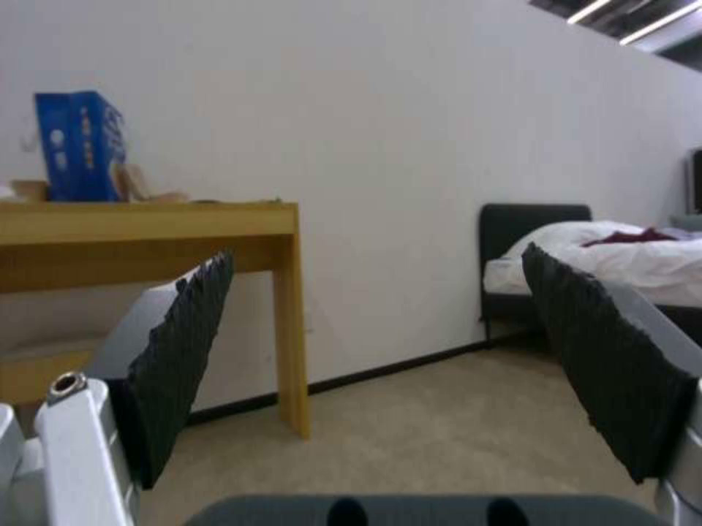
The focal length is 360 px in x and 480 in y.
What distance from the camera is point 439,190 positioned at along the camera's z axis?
2462 mm

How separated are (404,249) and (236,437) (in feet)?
4.25

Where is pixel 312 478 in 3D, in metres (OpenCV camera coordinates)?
(-0.149, 0.567, 1.267)

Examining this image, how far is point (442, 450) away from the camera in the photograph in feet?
4.53

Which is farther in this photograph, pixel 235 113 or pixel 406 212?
pixel 406 212

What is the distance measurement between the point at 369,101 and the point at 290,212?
95.9cm

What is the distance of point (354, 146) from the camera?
2.16m

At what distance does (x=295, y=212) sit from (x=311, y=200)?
49.2cm

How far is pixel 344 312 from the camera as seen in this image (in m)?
2.11

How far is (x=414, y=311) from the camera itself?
7.675ft

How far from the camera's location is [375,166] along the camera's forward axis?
2.23m

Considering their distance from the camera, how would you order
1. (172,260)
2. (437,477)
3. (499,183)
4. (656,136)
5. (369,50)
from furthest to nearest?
(656,136) > (499,183) > (369,50) > (172,260) > (437,477)

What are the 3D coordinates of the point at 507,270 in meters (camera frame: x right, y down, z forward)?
(1.060, 0.023, 2.484)

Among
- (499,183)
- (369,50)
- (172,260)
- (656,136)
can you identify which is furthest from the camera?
(656,136)

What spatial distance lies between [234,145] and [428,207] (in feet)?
4.17

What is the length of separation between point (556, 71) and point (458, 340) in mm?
2020

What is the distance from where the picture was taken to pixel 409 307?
7.619 feet

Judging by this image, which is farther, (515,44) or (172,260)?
(515,44)

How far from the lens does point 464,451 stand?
135.9 cm

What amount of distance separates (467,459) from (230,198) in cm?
142.1

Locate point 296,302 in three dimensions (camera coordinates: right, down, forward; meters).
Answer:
(-0.249, 0.118, 1.541)

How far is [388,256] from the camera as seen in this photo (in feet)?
7.43

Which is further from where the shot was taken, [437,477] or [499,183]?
[499,183]
